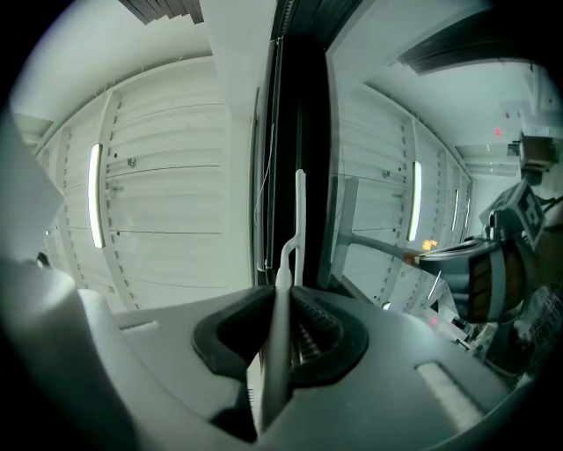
**Question:** How far is the surface at 376,233 from me, looking through this camera in metres? Leave out the unit.
**Answer:** 1.71

**Question:** When you look at this picture and think about how far things are from the camera, which would you say is nearer, the surface at 195,291 or the surface at 192,149?
**Answer:** surface at 192,149

**Question:** What is the distance between the camera and the surface at 166,272 in metres? Leave out the unit.
**Answer:** 1.29

